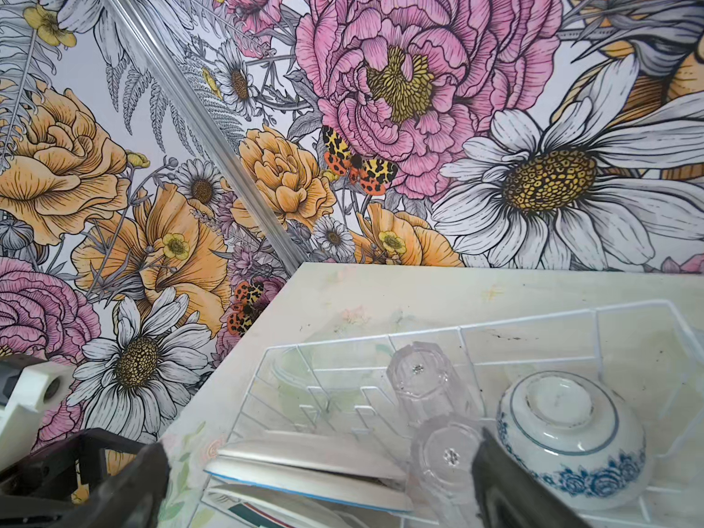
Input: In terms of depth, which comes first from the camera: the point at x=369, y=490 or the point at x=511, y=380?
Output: the point at x=369, y=490
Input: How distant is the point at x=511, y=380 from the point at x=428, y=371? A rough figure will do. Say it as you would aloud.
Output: fourteen centimetres
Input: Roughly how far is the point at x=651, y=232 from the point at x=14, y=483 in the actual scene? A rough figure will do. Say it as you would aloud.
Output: sixty-eight centimetres
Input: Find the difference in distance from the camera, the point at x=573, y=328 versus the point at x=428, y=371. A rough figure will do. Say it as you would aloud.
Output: nine centimetres
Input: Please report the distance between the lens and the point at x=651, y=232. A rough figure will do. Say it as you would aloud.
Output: forty-one centimetres
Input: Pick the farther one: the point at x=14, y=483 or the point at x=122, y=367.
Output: the point at x=122, y=367
